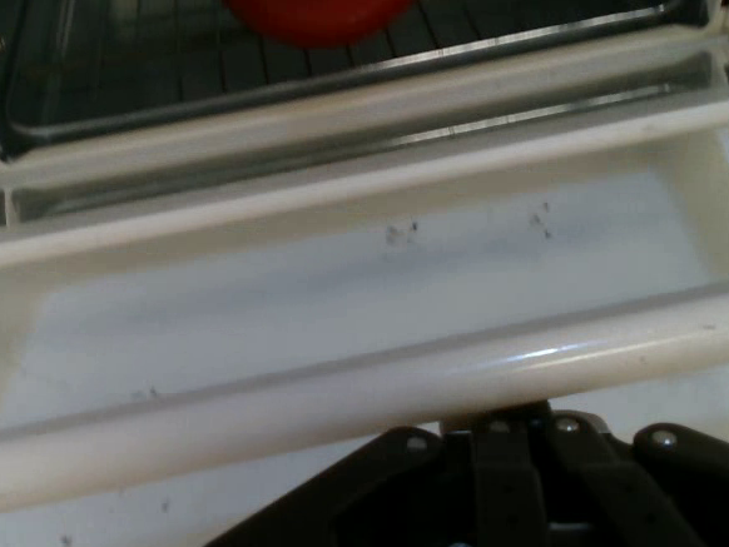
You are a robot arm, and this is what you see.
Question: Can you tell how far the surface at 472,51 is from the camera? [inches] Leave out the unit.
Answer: 15.9

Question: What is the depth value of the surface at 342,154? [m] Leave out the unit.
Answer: 0.400

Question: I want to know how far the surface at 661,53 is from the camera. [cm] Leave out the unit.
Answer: 39.0

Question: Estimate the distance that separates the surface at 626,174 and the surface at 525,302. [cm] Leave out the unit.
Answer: 10.4

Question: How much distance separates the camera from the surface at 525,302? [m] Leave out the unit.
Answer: 0.363

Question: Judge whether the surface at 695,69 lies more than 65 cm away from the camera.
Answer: No

